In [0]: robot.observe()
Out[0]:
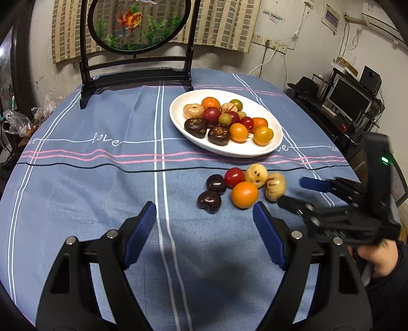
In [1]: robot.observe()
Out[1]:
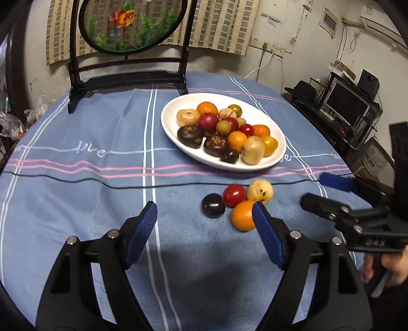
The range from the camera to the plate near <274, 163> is 9.0 inches.
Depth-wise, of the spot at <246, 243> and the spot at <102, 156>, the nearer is the spot at <246, 243>.
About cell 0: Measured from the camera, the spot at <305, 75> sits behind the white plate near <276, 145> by 32.5 inches.
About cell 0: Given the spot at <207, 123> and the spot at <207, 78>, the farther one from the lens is the spot at <207, 78>.
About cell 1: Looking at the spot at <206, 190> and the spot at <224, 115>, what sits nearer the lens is the spot at <206, 190>.
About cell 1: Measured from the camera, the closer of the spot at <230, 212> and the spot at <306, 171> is the spot at <230, 212>.
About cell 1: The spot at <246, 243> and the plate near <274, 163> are 5.1 inches apart.
